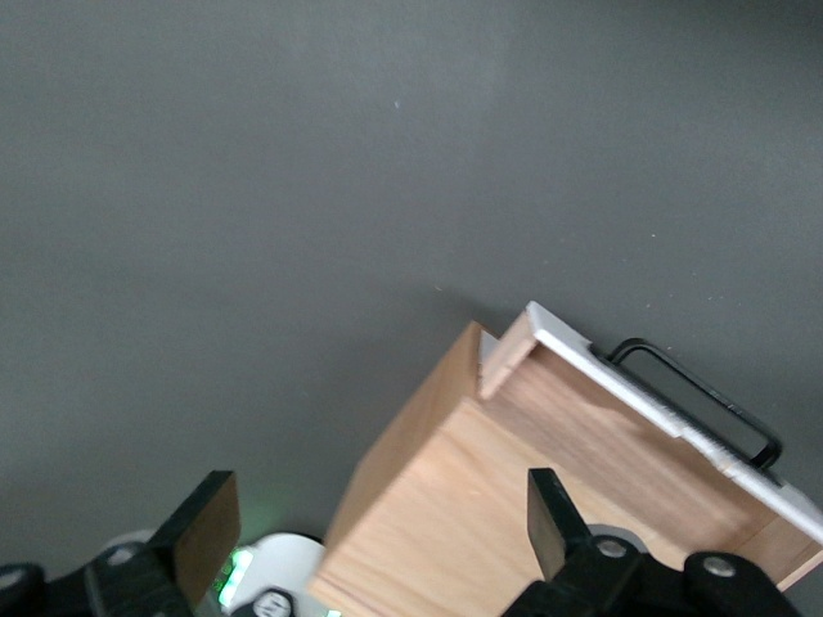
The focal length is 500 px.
<question>Sideways distance, fingertips to the black bar handle at pixel (767, 456)?
A: left by 307 millimeters B: right by 307 millimeters</question>
<answer>B</answer>
<question>Along the approach axis, how far is the black bar handle at pixel (767, 456) ahead of the jaws?
A: 247 millimeters B: 455 millimeters</question>
<answer>A</answer>
